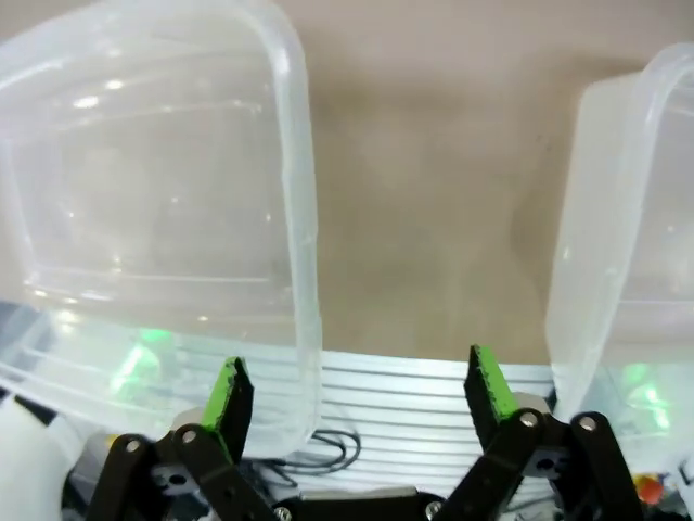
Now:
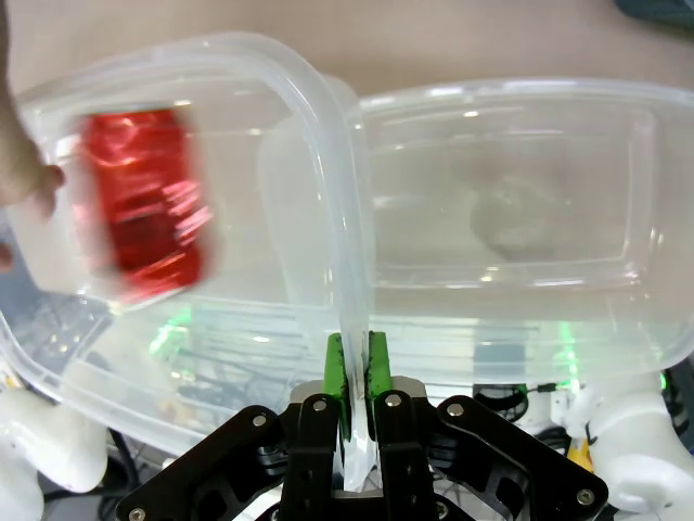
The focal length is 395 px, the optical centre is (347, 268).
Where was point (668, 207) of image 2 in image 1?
out of view
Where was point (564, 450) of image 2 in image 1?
hidden
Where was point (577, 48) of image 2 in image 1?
out of view
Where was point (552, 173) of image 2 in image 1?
out of view
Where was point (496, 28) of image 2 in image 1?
out of view
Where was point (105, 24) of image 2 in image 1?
out of view
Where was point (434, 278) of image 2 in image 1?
[634, 316]
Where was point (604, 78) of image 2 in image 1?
out of view
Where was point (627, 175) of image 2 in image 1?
out of view
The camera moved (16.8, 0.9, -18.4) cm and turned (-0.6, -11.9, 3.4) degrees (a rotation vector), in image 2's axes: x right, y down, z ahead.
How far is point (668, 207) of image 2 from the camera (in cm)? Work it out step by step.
In image 1: out of view, so can't triangulate
Depth by eye ≈ 26.4 cm
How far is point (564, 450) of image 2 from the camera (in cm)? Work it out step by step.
In image 1: hidden, so can't triangulate
Depth by eye ≈ 57.9 cm
